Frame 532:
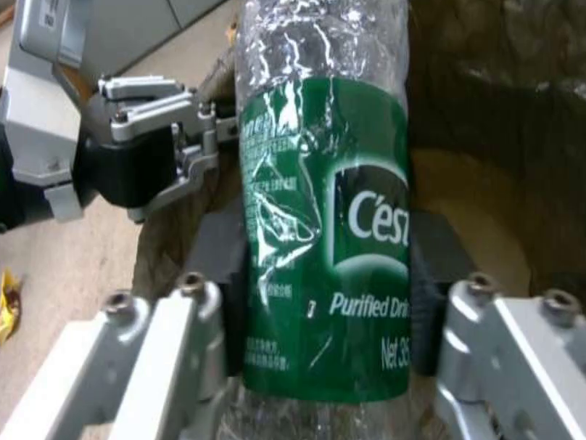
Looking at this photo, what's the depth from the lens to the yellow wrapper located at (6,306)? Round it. 102 centimeters
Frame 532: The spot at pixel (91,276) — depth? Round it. 100 centimeters
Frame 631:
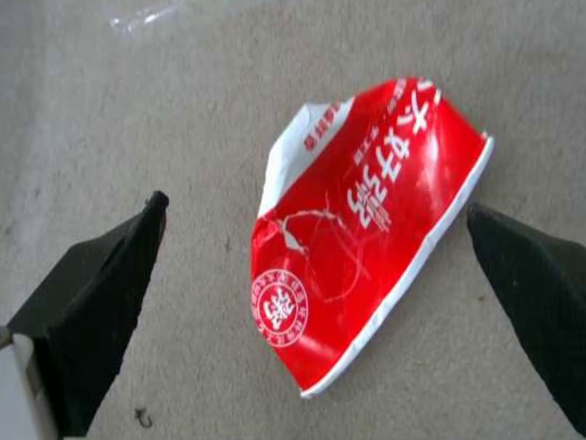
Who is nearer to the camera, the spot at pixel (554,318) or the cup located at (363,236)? The spot at pixel (554,318)
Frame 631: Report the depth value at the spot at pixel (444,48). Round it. 23 centimeters
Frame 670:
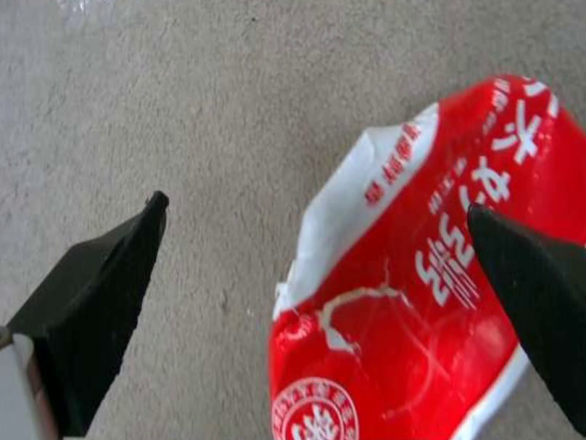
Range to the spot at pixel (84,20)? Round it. 27 centimeters
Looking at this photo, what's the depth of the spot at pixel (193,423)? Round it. 19 centimeters
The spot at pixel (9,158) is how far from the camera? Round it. 27 centimeters
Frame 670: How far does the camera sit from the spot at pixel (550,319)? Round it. 9 centimeters
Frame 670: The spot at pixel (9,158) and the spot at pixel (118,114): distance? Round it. 11 centimeters
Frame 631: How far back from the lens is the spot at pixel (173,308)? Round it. 28 centimeters
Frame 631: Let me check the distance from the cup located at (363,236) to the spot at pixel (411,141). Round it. 5 centimeters
